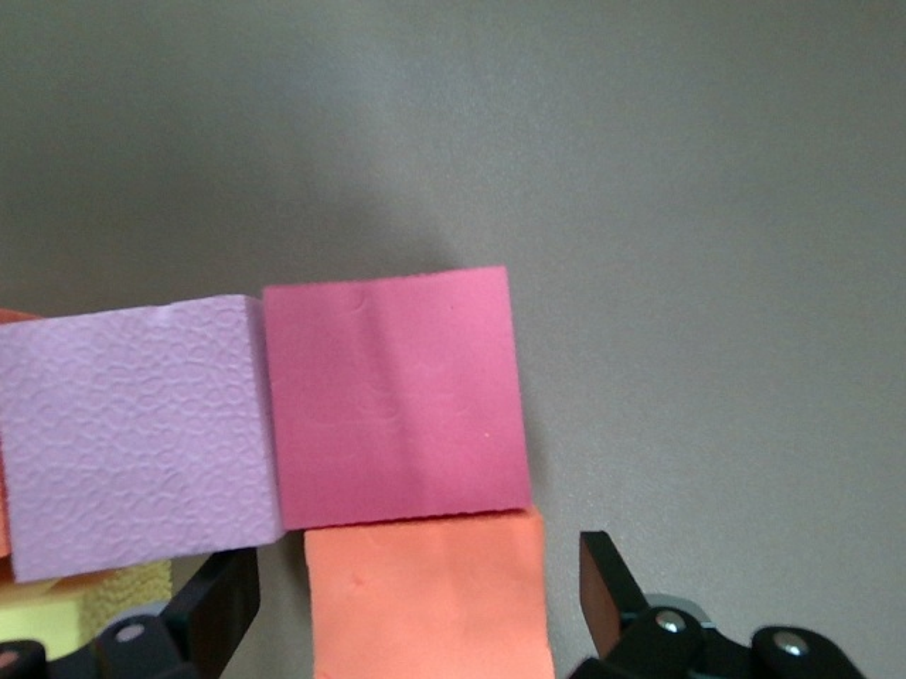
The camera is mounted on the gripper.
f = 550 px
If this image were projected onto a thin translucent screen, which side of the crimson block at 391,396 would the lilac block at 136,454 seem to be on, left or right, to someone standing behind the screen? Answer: right
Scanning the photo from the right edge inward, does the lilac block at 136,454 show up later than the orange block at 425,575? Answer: yes
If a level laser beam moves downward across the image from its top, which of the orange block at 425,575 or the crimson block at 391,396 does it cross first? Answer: the crimson block
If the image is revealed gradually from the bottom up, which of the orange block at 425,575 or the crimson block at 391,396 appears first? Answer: the orange block
